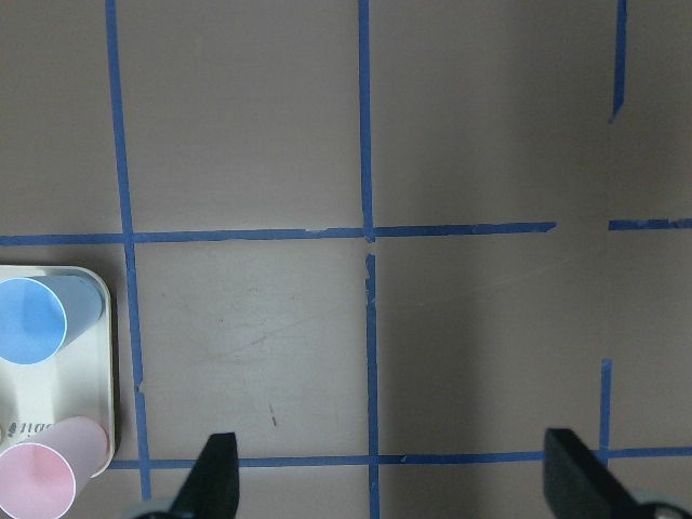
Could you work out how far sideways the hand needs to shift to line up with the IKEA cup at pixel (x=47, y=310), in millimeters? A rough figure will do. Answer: 309 millimeters left
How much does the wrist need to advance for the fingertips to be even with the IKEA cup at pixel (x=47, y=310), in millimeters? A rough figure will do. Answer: about 324 millimeters
